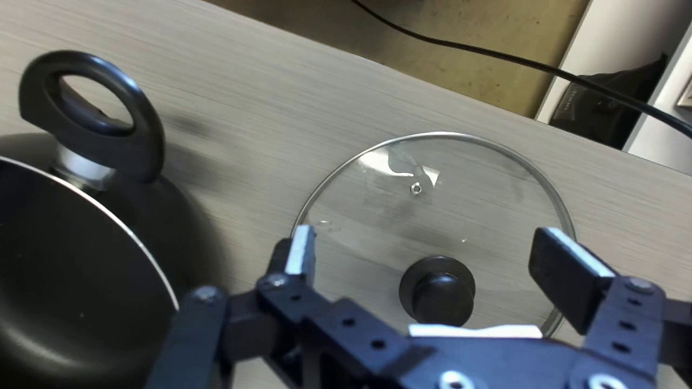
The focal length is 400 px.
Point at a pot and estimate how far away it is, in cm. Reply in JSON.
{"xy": [81, 243], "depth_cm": 33.7}
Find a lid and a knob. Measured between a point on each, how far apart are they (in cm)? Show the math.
Lid: pixel (373, 211), depth ≈ 33.5 cm
Knob: pixel (440, 295), depth ≈ 30.9 cm
Difference in the image plane ≈ 8.2 cm
Depth difference = 33.5 - 30.9 = 2.6 cm
Distance = √(difference in the image plane² + depth difference²) = √(8.2² + 2.6²) = 8.6 cm
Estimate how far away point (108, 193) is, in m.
0.250
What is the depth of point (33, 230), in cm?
32.8
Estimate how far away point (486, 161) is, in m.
0.321
